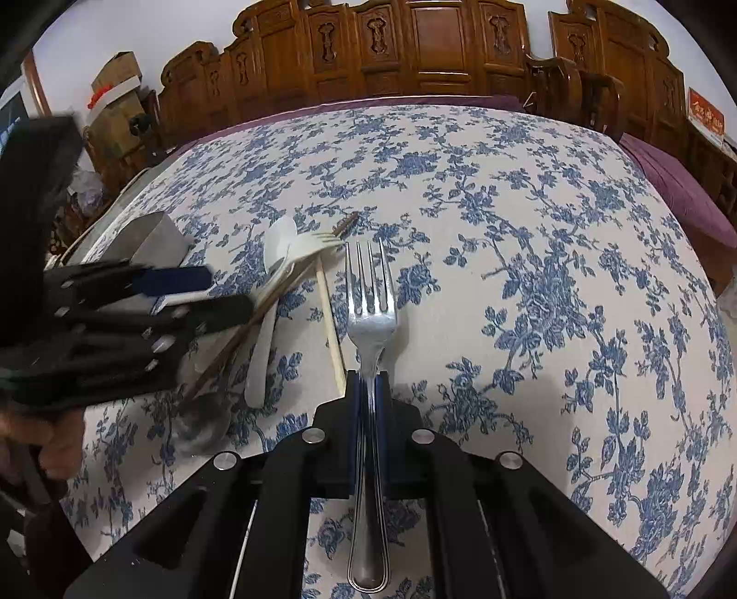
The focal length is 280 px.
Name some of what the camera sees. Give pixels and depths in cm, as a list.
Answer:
- tablecloth [553, 277]: 17.2 cm
- steel fork [370, 314]: 14.5 cm

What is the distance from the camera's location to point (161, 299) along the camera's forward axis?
23.8 cm

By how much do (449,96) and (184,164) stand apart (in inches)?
36.03

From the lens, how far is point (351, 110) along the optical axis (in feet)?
1.54

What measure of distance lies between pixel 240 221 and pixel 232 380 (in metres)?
0.19

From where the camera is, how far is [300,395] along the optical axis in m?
0.16

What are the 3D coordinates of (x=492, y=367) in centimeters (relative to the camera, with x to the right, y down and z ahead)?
(7.0, 3.1, 14.7)

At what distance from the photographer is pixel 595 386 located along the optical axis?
0.12 metres

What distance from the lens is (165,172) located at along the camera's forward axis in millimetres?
570

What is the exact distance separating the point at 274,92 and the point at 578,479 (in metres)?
1.54

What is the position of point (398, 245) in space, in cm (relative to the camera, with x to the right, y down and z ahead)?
(2.4, -5.0, 21.3)

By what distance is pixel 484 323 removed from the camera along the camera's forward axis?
0.16 metres

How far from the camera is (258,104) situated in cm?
106.2

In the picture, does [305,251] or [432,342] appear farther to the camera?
[305,251]

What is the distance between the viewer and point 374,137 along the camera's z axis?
1.171 feet

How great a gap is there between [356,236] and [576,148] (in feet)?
1.24

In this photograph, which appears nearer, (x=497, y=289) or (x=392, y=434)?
(x=392, y=434)

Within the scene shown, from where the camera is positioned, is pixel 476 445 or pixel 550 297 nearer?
pixel 476 445
